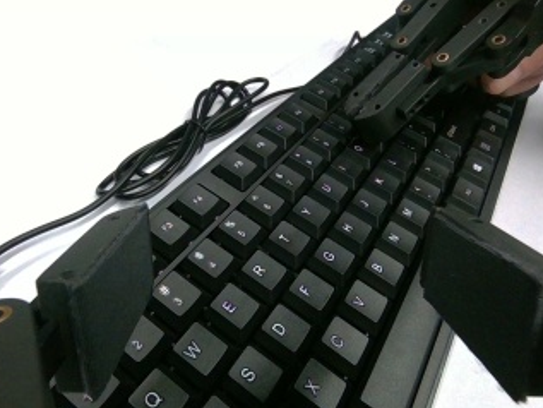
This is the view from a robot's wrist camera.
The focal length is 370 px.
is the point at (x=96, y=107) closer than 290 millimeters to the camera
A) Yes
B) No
A
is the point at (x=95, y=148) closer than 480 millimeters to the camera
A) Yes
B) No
A
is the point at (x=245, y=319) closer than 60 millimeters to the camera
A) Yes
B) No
B
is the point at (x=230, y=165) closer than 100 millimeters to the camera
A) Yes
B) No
B
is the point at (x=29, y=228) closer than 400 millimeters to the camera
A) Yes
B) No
A
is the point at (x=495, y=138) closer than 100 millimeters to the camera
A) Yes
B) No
B
